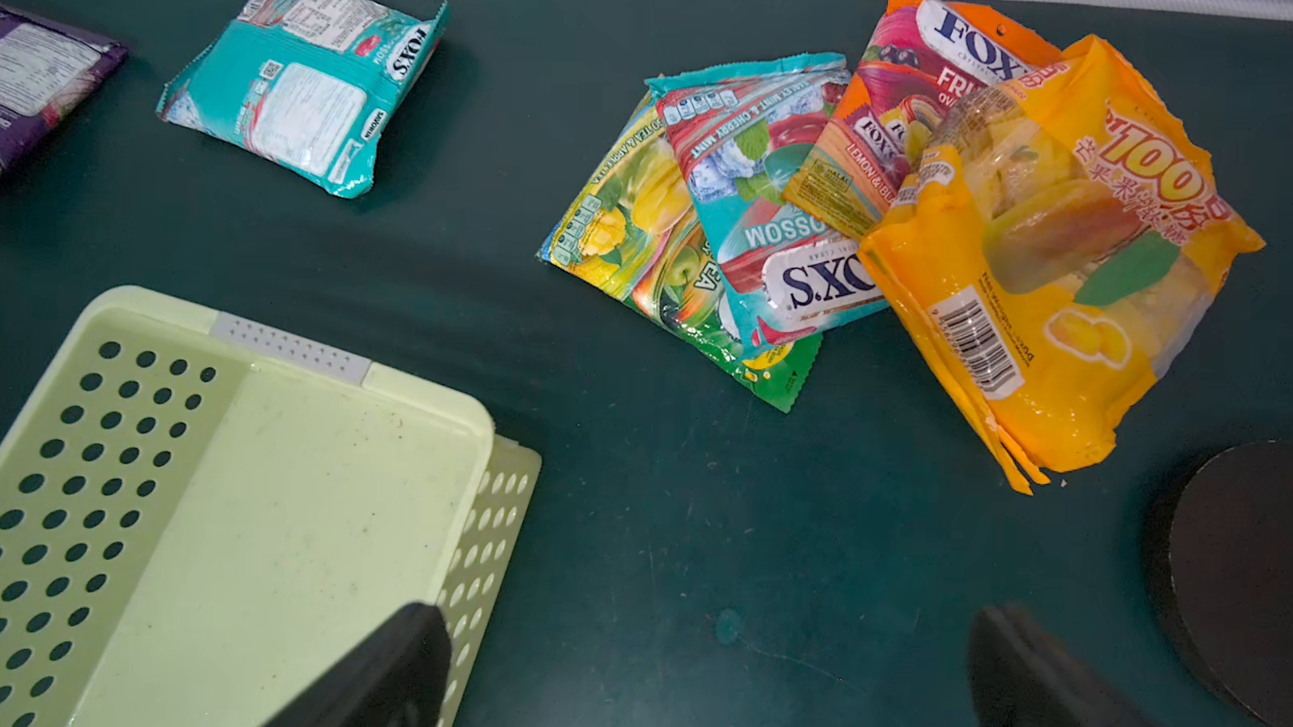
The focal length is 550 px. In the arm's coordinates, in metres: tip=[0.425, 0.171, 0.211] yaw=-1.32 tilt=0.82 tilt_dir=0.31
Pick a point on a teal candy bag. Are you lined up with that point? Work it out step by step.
Teal candy bag: at (293, 87)
Where the gripper would land, going straight down: (722, 579)
Error right in the image ≈ -0.271 m
Error up in the image ≈ 0.269 m
Image right, in the arm's axes = (cos(yaw), sin(yaw)) = (cos(-1.32), sin(-1.32)) = (0.248, -0.969)
Image up, in the arm's axes = (-sin(yaw), cos(yaw)) = (0.969, 0.248)
Move = error right · image right + error up · image up = -0.271 · (0.248, -0.969) + 0.269 · (0.969, 0.248) = (0.193, 0.329) m
Target = tip + move = (0.425, 0.171) + (0.193, 0.329) = (0.618, 0.500) m
Distance to move = √(0.193² + 0.329²) = 0.381 m
Lined up (within 0.02 m)? 0.381 ≥ 0.02, so no
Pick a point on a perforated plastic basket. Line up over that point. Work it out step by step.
Perforated plastic basket: at (229, 489)
Where the gripper would land, going straight down: (722, 579)
Error right in the image ≈ -0.273 m
Error up in the image ≈ 0.040 m
Image right, in the arm's axes = (cos(yaw), sin(yaw)) = (cos(-1.32), sin(-1.32)) = (0.248, -0.969)
Image up, in the arm's axes = (-sin(yaw), cos(yaw)) = (0.969, 0.248)
Move = error right · image right + error up · image up = -0.273 · (0.248, -0.969) + 0.040 · (0.969, 0.248) = (-0.029, 0.274) m
Target = tip + move = (0.425, 0.171) + (-0.029, 0.274) = (0.396, 0.445) m
Distance to move = √((-0.029)² + 0.274²) = 0.276 m
Lined up already (within 0.02 m)? 0.276 ≥ 0.02, so no
